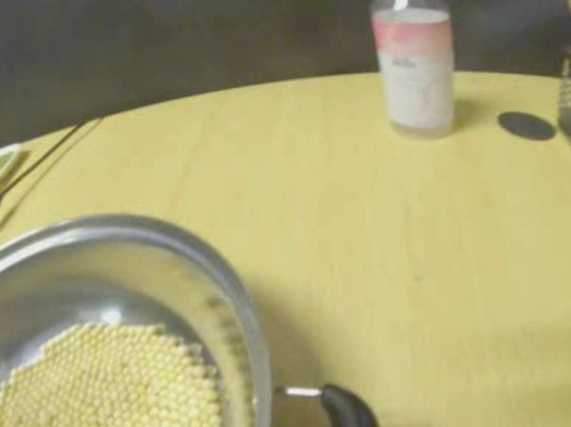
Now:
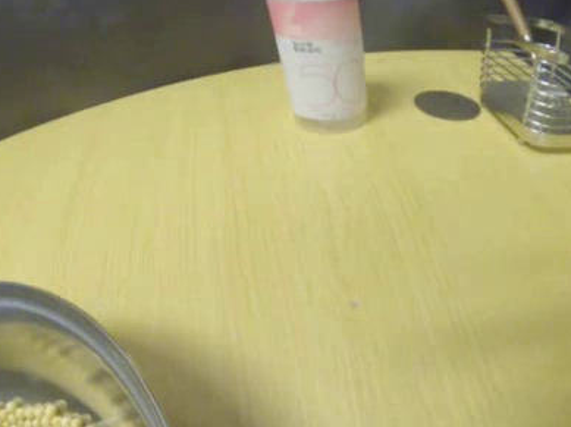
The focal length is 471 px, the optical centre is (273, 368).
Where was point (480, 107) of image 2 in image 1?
[556, 130]
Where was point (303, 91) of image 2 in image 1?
[397, 100]
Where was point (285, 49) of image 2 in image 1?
[385, 61]
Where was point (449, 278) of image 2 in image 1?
[506, 268]
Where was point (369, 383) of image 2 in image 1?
[424, 344]
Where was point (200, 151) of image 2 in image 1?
[305, 143]
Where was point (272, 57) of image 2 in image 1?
[373, 68]
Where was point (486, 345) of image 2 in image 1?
[530, 326]
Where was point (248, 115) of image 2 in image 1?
[351, 116]
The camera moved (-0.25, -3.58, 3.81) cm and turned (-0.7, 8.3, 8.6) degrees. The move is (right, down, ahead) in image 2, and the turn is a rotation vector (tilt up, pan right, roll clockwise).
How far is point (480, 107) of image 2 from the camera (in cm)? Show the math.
Match in image 1: (556, 130)
Lens distortion: too large to triangulate
Depth ≈ 31.5 cm
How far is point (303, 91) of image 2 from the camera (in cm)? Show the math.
Match in image 1: (397, 100)
Lens distortion: too large to triangulate
Depth ≈ 28.6 cm
